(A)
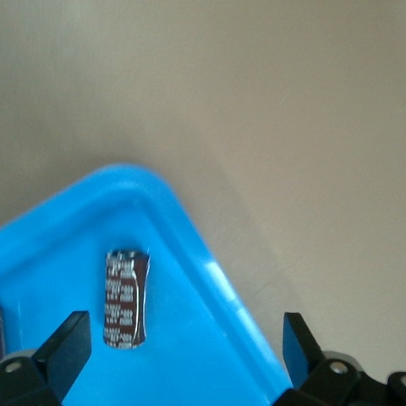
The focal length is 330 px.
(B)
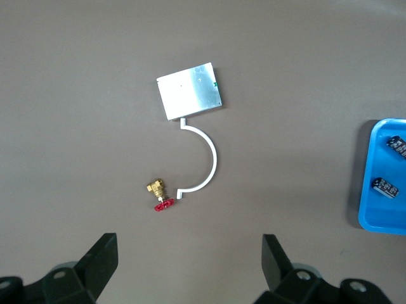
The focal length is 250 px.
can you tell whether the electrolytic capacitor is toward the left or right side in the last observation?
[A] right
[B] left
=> [A] right
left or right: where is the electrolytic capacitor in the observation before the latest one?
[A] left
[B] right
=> [A] left
